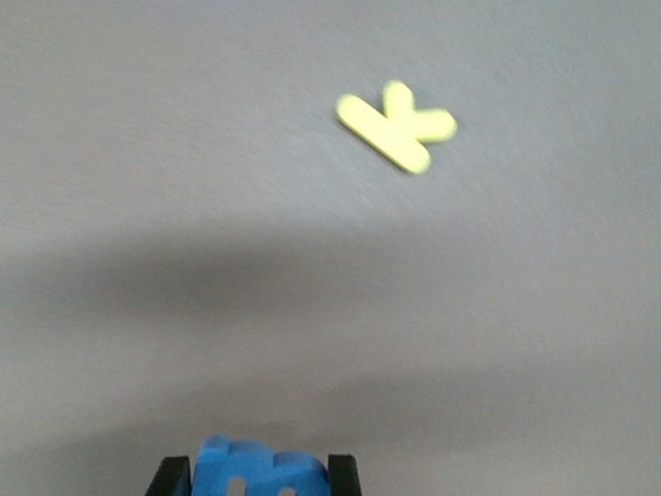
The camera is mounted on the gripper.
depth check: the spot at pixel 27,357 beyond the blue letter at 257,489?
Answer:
yep
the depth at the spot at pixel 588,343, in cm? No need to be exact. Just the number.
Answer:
20
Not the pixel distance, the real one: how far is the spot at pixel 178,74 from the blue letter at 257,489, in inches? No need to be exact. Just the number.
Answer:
5
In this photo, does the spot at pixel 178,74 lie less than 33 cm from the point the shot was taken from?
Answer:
yep
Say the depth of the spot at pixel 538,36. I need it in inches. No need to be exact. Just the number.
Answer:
8
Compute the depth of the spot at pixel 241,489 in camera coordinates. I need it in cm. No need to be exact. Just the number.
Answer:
20
